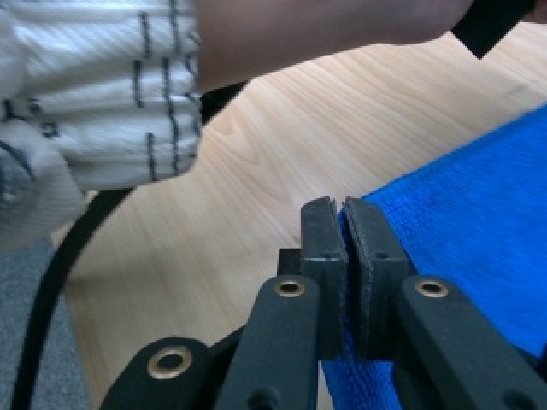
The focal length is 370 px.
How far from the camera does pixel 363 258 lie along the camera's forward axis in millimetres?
77

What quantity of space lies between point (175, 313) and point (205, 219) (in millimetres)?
58

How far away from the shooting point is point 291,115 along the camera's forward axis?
0.274m

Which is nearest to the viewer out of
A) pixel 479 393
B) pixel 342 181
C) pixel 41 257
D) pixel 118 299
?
pixel 479 393

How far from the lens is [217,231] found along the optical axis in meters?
0.215

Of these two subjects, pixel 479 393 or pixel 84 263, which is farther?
pixel 84 263

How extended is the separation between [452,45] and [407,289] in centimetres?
31.1

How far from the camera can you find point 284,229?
0.683 feet

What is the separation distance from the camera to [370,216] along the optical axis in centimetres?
9.4

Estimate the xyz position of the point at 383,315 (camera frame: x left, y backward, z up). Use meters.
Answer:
(-0.023, -0.075, -0.023)

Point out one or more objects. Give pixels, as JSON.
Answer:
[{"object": "patterned sleeve", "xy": [53, 94]}, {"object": "black cable", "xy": [53, 274]}, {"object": "cloth", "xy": [542, 205]}]

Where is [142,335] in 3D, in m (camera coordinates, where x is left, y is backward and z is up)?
(0.062, -0.182, -0.062)

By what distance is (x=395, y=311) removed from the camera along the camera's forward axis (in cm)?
7.2

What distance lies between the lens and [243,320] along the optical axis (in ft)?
0.585

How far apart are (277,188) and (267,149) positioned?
1.47 inches

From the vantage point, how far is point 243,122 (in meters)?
0.277

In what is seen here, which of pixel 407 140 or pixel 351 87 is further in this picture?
pixel 351 87

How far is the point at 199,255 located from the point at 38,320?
9.2 cm
